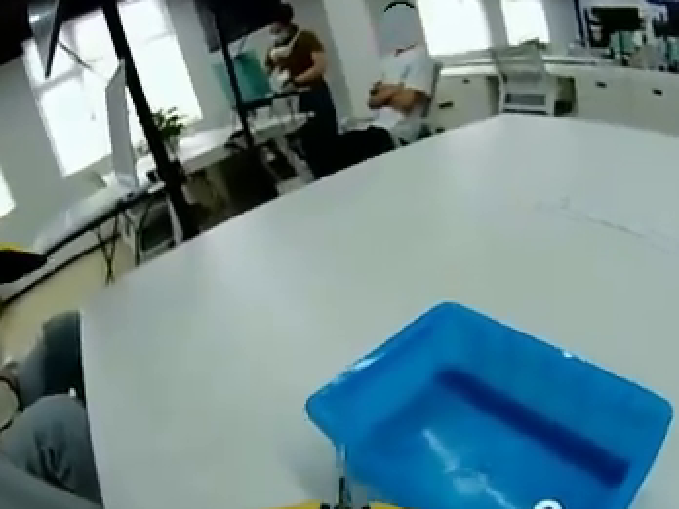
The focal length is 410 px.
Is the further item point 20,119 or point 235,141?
point 20,119

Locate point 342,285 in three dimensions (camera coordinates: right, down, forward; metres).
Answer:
(0.003, 0.033, 0.435)

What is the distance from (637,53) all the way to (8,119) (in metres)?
7.13

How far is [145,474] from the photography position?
10.01 inches

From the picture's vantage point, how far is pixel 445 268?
1.364ft

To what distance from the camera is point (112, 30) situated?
2.212ft

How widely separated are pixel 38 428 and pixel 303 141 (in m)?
2.18

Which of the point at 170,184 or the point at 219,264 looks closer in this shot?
the point at 219,264

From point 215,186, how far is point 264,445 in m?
2.72

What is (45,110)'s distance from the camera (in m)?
3.21

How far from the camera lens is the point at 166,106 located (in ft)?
12.81

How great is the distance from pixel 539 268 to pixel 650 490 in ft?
0.82

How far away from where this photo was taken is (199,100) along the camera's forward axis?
13.407 ft

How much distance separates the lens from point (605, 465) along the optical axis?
175mm

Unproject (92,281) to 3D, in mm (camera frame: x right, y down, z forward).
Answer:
(-2064, 176, 3007)

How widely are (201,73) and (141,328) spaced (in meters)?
4.31

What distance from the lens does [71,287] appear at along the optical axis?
120.08 inches

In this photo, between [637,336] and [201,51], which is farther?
[201,51]

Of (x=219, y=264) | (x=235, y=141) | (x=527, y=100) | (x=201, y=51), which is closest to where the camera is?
(x=219, y=264)

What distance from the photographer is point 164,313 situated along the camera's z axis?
0.48 metres

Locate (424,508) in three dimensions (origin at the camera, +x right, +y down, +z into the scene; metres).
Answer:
(0.040, 0.116, 0.161)

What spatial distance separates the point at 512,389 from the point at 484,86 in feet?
10.22

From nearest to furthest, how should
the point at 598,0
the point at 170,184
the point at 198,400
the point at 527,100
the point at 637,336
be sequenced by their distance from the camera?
the point at 637,336, the point at 198,400, the point at 170,184, the point at 527,100, the point at 598,0
